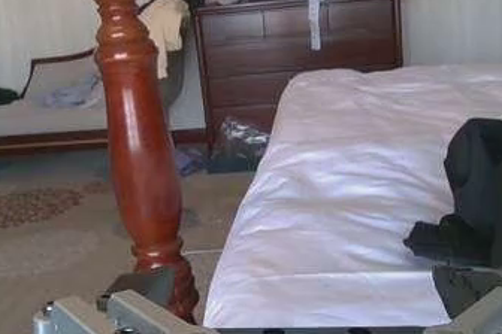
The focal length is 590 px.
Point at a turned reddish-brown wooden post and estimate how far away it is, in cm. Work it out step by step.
Position in the image: (145, 179)
Opposite edges: (97, 51), (150, 41)
Size in the image = √((150 - 97)² + (51 - 41)²) = 54 px
Actual size ≈ 7.3 cm
Depth = focal length × actual size / size in the image = 590 × 7.3 / 54 = 79.8 cm
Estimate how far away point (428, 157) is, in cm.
88.0
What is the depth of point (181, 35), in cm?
324.2
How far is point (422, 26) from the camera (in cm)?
375.5
